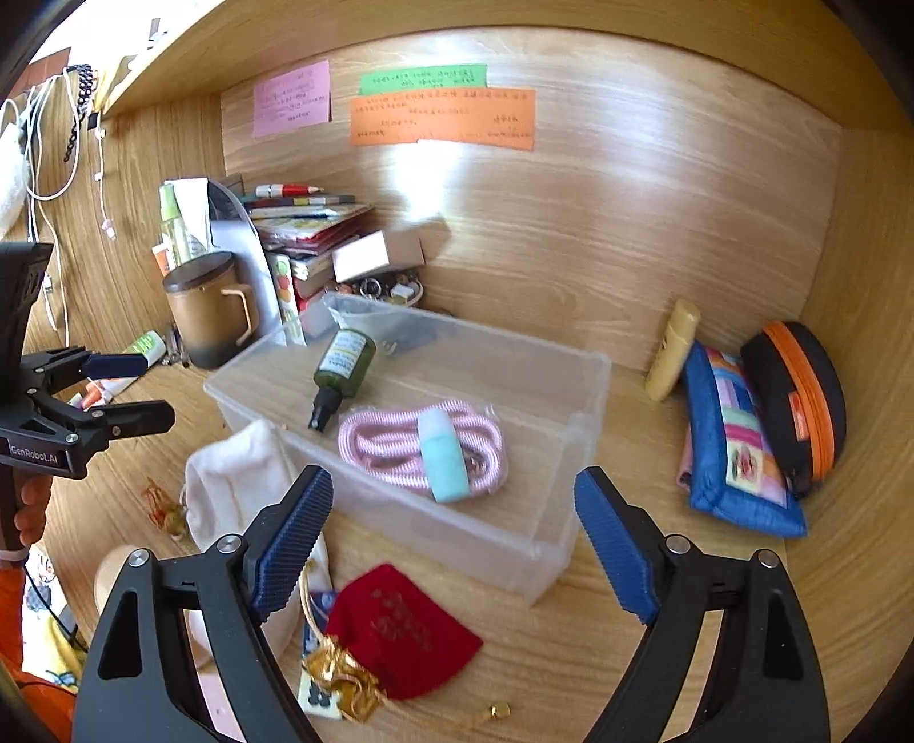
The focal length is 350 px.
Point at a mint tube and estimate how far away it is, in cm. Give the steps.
Location: (446, 458)
Opposite edges: (422, 459), (463, 451)
Apparent span = √((463 − 422)² + (459 − 451)²) = 42 px
Actual span ≈ 2.6 cm
Distance from the camera = focal length × actual span ÷ apparent span = 350 × 2.6 ÷ 42 = 21.7 cm
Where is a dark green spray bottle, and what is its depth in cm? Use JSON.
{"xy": [343, 372], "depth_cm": 28.1}
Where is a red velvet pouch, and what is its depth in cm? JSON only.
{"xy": [400, 635], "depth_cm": 14.5}
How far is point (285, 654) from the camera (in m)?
0.142
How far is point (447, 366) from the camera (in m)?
0.308
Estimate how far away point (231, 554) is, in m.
0.062
